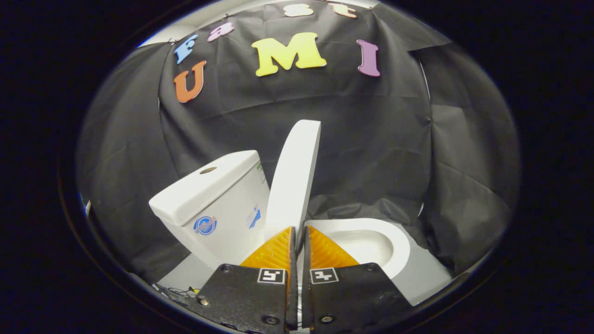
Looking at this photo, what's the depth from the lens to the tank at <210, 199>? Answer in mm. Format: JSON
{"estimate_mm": 236}
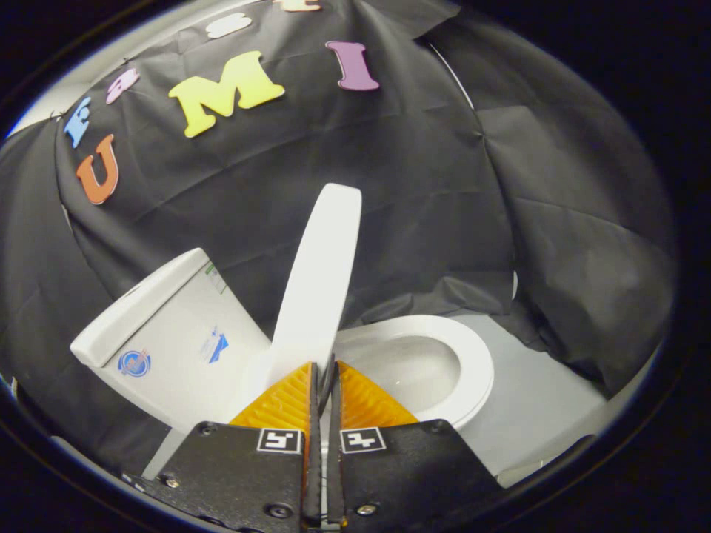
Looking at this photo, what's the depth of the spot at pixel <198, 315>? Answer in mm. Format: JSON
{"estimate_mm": 354}
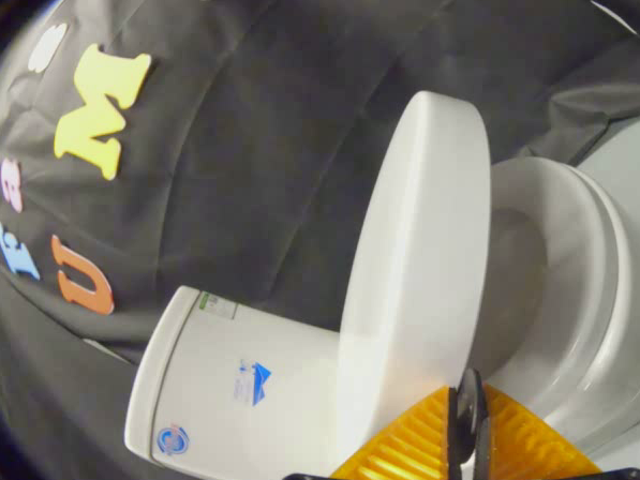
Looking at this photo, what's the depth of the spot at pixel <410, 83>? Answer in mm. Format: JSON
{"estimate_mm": 787}
